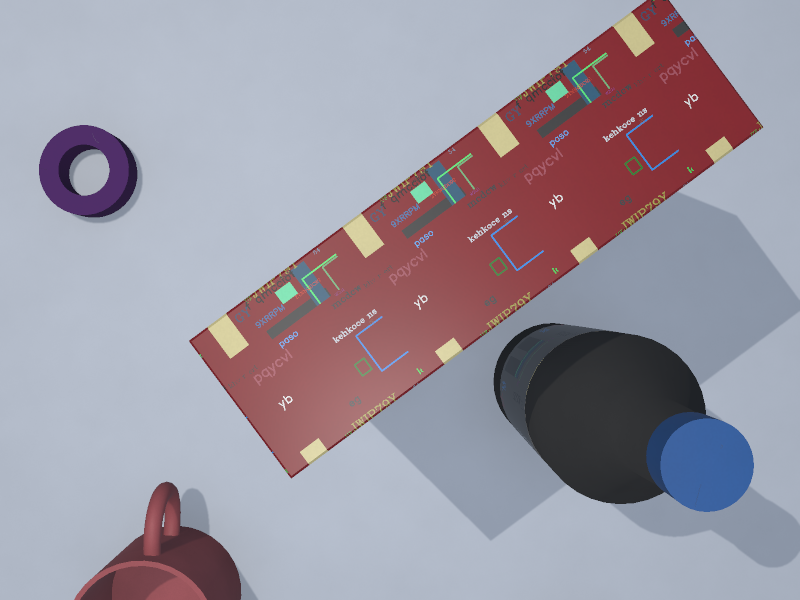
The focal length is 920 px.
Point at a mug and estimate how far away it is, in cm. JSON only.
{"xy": [171, 555], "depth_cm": 53.5}
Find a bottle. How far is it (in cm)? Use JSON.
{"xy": [619, 418], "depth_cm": 35.5}
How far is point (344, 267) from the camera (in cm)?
31.5
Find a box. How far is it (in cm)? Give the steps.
Pixel: (475, 234)
Opposite edges: (240, 409), (711, 58)
Apparent size = √((711 - 240)² + (409 - 58)²) = 587 px
True size ≈ 20.0 cm
Depth = focal length × true size / apparent size = 920 × 20.0 / 587 = 31.3 cm
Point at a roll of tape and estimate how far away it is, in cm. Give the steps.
Pixel: (62, 161)
Opposite edges: (43, 150), (131, 193)
Apparent size = √((131 - 43)² + (193 - 150)²) = 98 px
True size ≈ 6.0 cm
Depth = focal length × true size / apparent size = 920 × 6.0 / 98 = 56.3 cm
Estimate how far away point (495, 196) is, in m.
0.315
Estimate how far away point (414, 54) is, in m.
0.596
